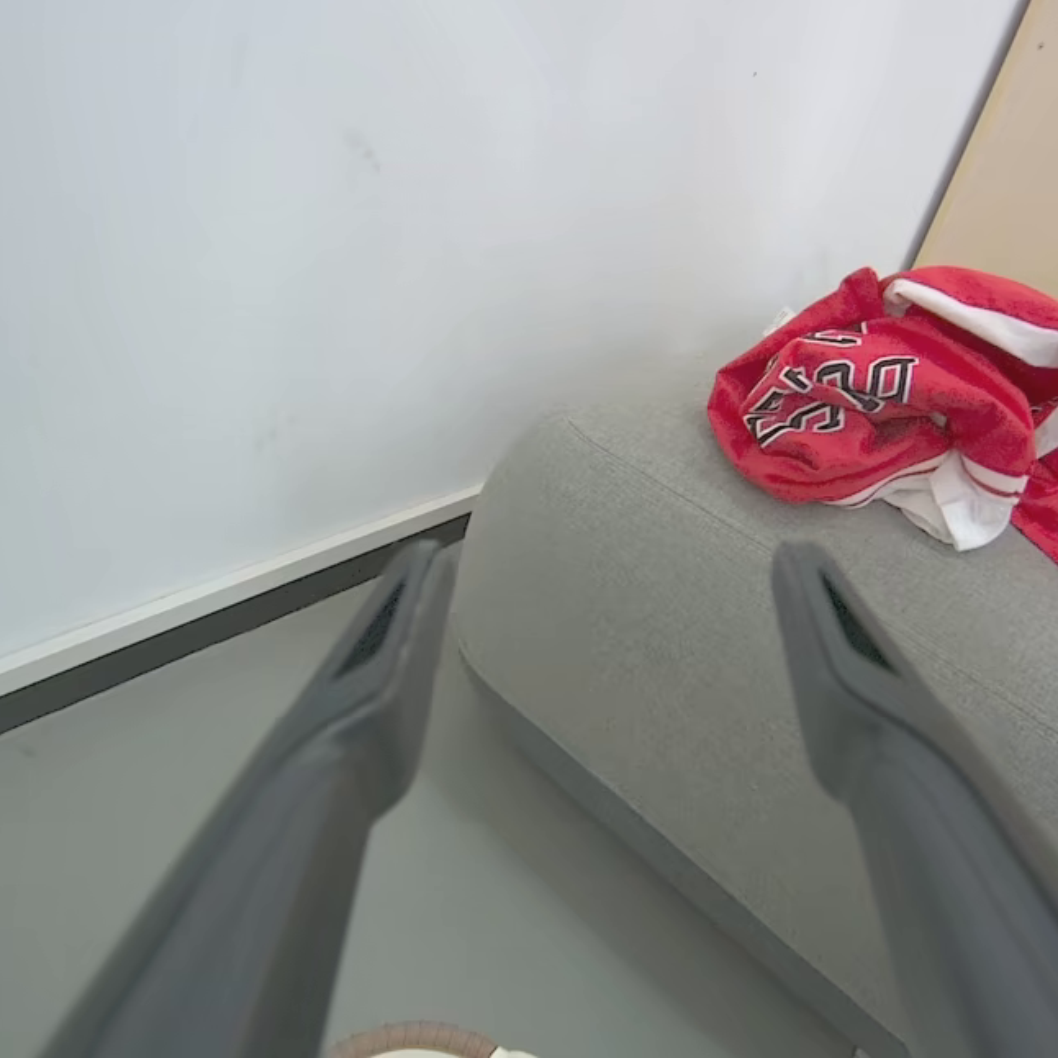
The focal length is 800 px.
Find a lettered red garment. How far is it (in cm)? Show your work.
Pixel: (921, 400)
Edges: (926, 529), (996, 277)
Size in the image = sqrt((996 - 926)^2 + (529 - 277)^2) = 262 px
Physical size: about 15.9 cm
Depth = focal length * physical size / size in the image = 800 * 15.9 / 262 = 48.5 cm
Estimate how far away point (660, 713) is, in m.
0.523
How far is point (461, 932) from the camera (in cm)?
57.4
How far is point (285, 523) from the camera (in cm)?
73.6
